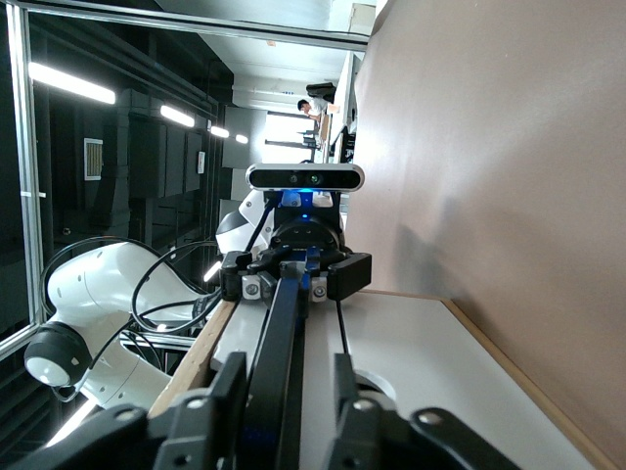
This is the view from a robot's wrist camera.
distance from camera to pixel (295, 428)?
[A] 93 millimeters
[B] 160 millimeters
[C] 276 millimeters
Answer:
B
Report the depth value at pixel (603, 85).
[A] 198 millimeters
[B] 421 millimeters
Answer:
A
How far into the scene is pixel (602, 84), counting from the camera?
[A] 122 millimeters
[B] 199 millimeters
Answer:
B
